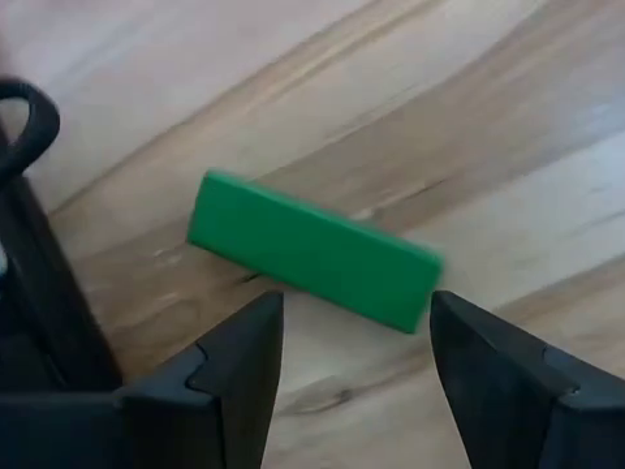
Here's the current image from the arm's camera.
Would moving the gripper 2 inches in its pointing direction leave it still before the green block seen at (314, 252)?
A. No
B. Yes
A
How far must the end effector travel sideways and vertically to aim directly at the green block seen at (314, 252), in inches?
left 0.5 inches, up 0.4 inches
